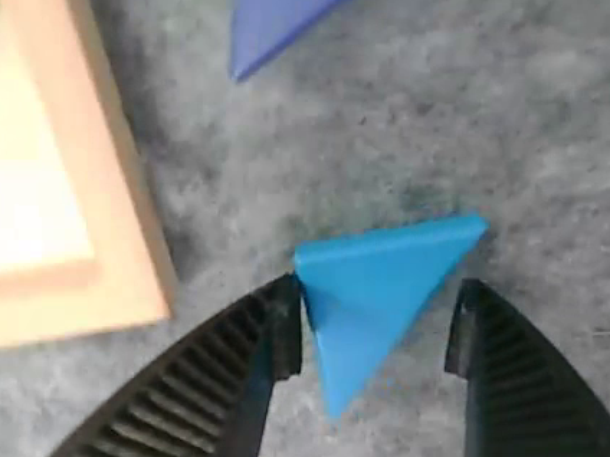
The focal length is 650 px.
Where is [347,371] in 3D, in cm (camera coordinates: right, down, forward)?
(0.8, 2.8, 13.0)

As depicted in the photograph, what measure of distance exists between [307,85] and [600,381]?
0.084 metres

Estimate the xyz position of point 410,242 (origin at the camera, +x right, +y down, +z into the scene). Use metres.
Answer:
(0.019, 0.002, 0.117)

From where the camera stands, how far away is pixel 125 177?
0.117m

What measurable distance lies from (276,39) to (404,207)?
0.040m

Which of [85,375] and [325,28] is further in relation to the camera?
[85,375]

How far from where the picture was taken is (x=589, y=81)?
4.22 inches

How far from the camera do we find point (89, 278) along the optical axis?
12.8 cm

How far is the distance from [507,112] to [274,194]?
4.4 centimetres

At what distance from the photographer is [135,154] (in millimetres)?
120

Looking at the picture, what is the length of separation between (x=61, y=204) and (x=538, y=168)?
0.290 feet

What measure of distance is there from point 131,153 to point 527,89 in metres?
0.070

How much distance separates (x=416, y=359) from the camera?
5.29 inches

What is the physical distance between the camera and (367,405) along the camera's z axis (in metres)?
0.141

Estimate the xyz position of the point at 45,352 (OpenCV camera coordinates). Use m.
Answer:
(-0.054, 0.026, 0.142)

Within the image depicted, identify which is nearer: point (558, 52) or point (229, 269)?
point (558, 52)

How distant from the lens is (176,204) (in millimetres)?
125

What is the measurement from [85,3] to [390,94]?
0.053 metres

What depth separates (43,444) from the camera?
0.154m

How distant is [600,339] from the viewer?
0.128 m

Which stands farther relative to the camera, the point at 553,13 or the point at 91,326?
the point at 91,326
